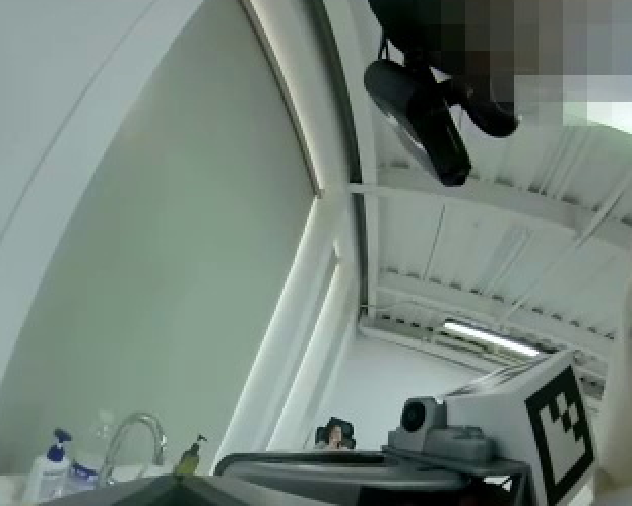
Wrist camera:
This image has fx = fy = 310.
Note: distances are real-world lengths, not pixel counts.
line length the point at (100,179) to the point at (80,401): 0.56 meters.
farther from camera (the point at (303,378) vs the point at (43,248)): The point at (303,378).
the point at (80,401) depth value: 0.53 meters.
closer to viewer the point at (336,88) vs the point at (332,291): The point at (336,88).
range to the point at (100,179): 0.58 meters.
